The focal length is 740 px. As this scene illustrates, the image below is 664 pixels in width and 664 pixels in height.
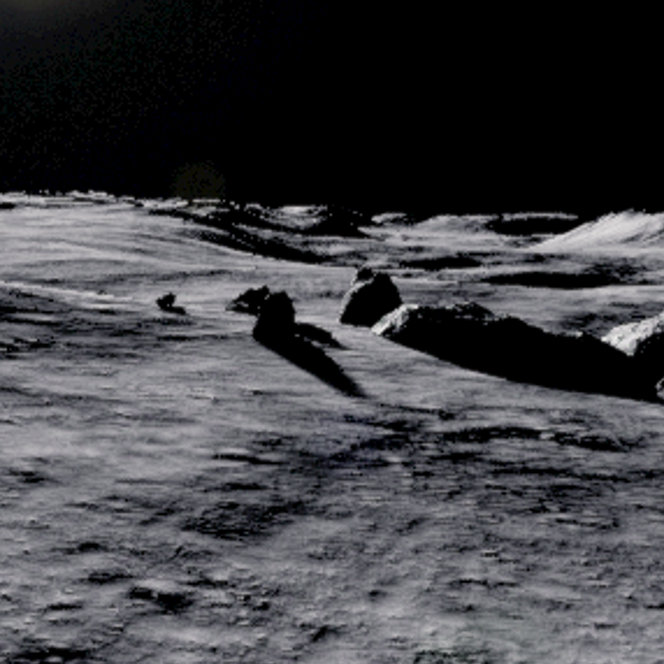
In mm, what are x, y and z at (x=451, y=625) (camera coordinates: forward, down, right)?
(10572, 4022, 1566)

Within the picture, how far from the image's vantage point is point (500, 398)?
2302 cm

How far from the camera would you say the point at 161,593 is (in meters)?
10.5

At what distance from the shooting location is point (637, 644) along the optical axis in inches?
421

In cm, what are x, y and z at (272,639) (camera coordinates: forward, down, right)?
(972, 397, -82)

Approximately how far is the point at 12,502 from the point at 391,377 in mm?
13571

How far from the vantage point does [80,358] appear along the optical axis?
884 inches

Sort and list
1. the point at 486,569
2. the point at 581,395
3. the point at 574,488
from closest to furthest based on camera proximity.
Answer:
the point at 486,569
the point at 574,488
the point at 581,395

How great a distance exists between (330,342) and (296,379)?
671 cm

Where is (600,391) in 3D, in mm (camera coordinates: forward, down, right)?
(28189, 2151, 9545)

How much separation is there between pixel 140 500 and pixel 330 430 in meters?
6.02

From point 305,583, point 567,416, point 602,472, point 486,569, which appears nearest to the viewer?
point 305,583

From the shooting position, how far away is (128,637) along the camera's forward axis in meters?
9.38

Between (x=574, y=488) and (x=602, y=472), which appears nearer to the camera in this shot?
(x=574, y=488)

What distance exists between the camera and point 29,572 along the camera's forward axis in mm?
10605

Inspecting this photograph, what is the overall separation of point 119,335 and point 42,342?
280cm

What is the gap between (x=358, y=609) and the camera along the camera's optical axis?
10710 millimetres

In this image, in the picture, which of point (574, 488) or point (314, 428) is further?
point (314, 428)

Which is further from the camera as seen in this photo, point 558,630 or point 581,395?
point 581,395

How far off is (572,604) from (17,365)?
16.2 metres

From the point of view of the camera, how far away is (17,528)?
39.0 ft

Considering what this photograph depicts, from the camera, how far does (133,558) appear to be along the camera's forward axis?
11.4 m

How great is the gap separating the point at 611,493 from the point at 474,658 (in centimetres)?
748
